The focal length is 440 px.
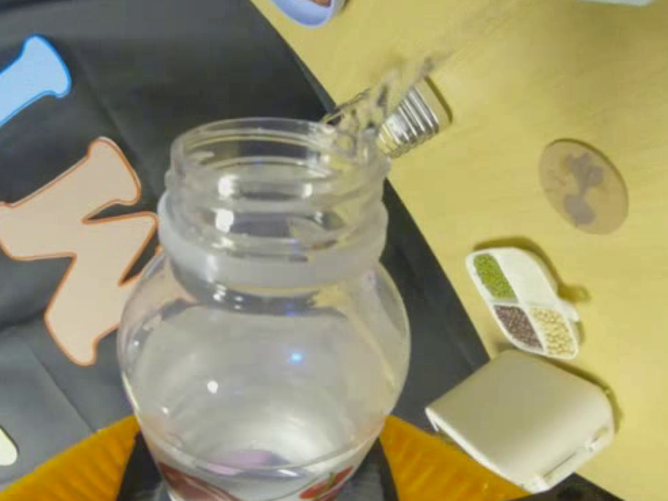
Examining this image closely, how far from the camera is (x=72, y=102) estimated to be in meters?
0.70

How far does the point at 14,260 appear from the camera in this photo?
2.272ft

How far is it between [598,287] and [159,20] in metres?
0.85

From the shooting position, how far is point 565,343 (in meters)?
0.42

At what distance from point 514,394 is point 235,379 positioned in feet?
1.57

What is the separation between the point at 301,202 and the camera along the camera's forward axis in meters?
0.07

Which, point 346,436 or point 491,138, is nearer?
point 346,436

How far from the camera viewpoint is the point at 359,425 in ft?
0.29

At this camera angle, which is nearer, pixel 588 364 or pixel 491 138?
pixel 491 138

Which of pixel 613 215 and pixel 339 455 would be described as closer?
pixel 339 455

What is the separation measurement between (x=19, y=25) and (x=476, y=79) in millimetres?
905

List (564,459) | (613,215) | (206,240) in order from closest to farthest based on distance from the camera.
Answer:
(206,240), (613,215), (564,459)

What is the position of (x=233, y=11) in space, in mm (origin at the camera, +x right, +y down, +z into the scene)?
(-170, -517, 707)

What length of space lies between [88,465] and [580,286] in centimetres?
42.2

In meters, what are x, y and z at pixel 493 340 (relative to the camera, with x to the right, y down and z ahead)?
(0.251, 0.158, 0.646)

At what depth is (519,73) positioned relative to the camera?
0.965 feet

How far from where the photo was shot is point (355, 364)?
0.09 meters

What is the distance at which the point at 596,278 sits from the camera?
0.35m

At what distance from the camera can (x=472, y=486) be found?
3.70 inches

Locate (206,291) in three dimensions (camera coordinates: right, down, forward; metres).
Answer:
(-0.023, 0.009, 0.077)

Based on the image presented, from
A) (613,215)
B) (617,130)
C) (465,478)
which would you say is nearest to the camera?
(465,478)

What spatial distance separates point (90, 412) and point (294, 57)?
88.2cm

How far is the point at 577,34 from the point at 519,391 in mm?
424
